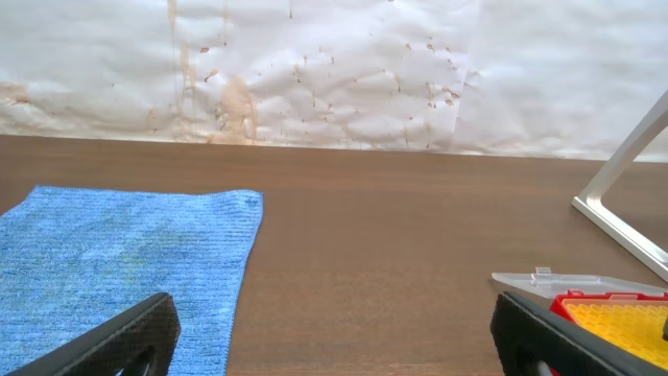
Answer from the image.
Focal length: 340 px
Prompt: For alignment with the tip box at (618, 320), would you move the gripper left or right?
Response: right

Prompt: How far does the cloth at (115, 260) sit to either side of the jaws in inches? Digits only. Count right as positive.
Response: -9.0

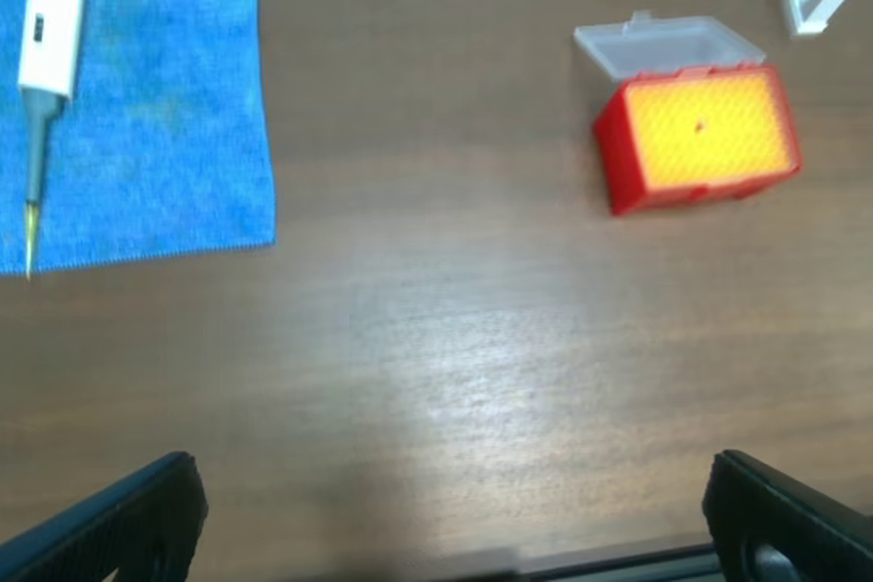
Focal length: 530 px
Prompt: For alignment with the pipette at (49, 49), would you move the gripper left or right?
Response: left

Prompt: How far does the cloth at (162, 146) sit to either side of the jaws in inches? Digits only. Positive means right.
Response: -9.0

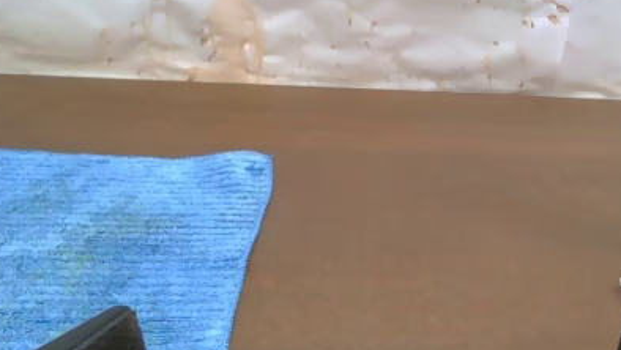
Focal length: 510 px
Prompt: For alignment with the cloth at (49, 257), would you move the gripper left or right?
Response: left

